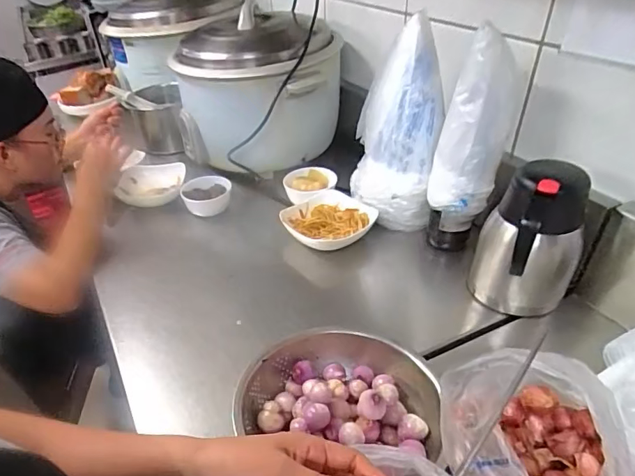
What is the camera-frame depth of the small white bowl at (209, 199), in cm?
99.7
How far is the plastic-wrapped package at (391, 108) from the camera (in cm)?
80.6
